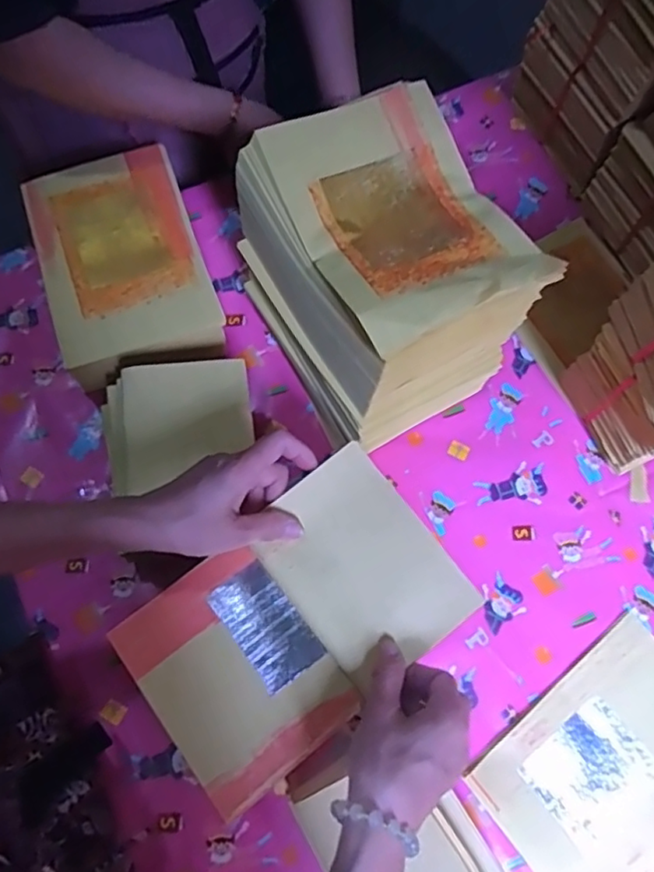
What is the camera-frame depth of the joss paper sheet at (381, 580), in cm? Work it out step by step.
Edges: (298, 483), (429, 651)
Real span across the view ≈ 16.0 cm
Span in the image = √((429 − 298)² + (651 − 483)²) = 213 px
Focal length ≈ 620 px
Depth = focal length × real span ÷ span in the image = 620 × 16.0 ÷ 213 = 46.6 cm
